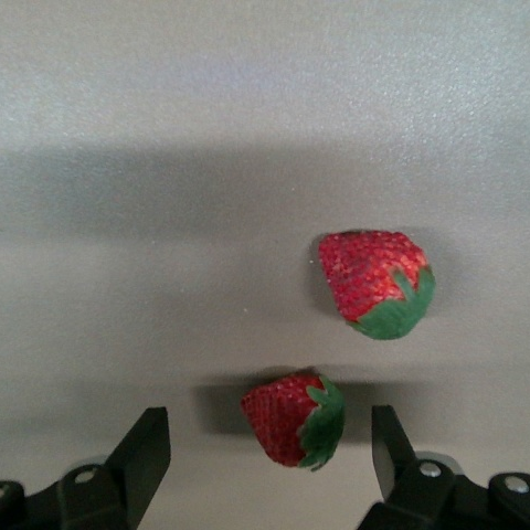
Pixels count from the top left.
1. Need to align with the strawberry at pixel <296, 417>: what's my horizontal and vertical correction, in millimetres? No need to be exact.
right by 10 mm and up by 14 mm
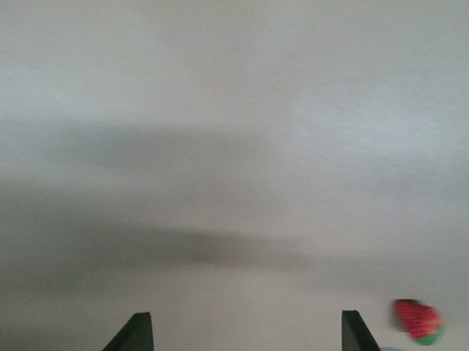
2. Need to align with the strawberry: what's my horizontal and vertical correction?
A: left by 135 mm and down by 52 mm
B: right by 135 mm and down by 52 mm
C: right by 135 mm and up by 52 mm
D: left by 135 mm and up by 52 mm
B
